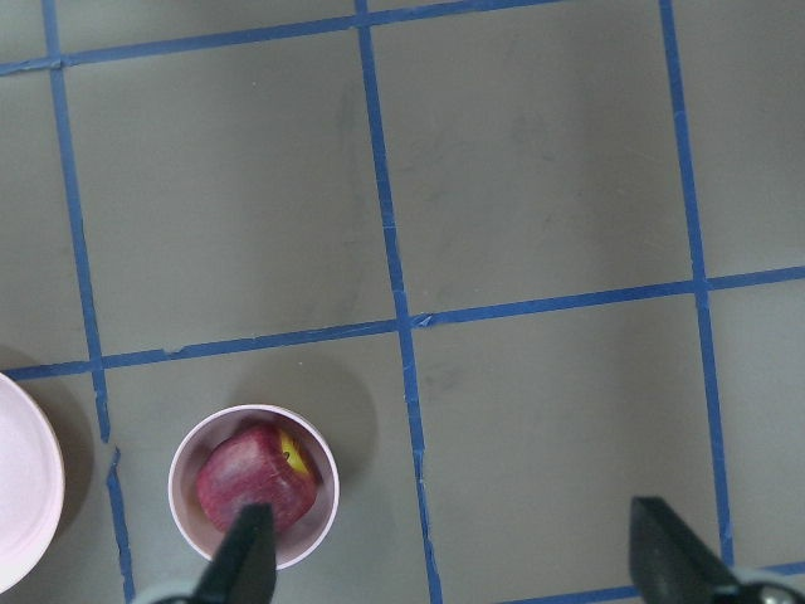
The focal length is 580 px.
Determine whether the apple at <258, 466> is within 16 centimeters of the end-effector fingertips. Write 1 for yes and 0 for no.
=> 0
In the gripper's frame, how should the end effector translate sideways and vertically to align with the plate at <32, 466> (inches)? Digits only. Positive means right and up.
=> [-12, -4]
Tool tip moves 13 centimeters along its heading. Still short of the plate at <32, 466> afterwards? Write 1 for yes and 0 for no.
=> 1
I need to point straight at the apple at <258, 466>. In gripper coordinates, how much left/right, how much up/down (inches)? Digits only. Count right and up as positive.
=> [-5, -3]
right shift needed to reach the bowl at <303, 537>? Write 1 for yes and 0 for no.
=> 0
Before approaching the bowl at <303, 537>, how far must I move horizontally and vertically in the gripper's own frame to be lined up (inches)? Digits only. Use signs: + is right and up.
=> [-3, -5]
